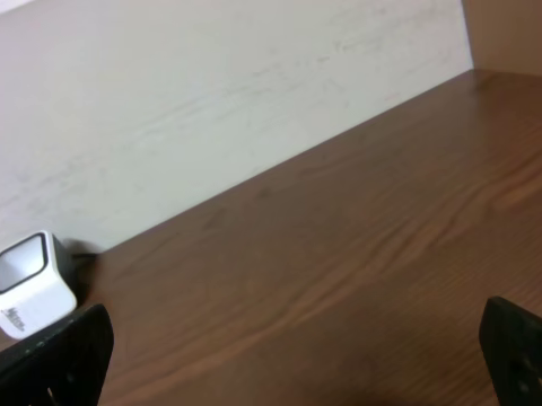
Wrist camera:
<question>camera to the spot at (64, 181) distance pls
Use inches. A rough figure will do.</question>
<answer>22 in</answer>
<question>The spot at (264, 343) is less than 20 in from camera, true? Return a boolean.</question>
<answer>true</answer>
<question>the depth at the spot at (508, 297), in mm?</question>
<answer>261 mm</answer>
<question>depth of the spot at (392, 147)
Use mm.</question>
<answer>527 mm</answer>
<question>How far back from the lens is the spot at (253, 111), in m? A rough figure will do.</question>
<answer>0.59 m</answer>
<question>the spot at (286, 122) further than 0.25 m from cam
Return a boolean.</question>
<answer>true</answer>
